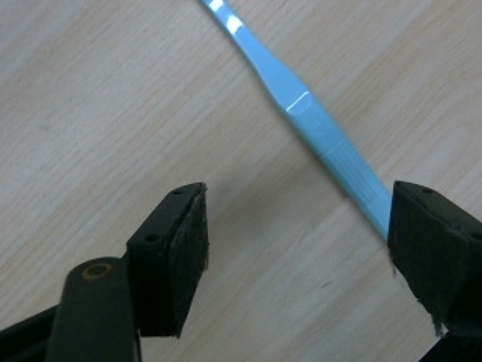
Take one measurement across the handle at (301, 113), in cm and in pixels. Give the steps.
True size: about 1.3 cm
Opposite edges: (289, 123), (318, 101)
Size in pixels = sqrt((318 - 289)^2 + (123 - 101)^2) = 36 px
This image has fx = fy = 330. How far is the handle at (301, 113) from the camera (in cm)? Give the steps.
Distance = focal length * true size / size in pixels = 330 * 1.3 / 36 = 11.9 cm
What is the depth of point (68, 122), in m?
0.111
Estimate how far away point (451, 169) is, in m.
0.135
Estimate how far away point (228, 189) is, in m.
0.123
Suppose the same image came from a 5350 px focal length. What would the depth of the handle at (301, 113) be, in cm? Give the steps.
Distance = focal length * true size / size in pixels = 5350 * 1.3 / 36 = 193.2 cm
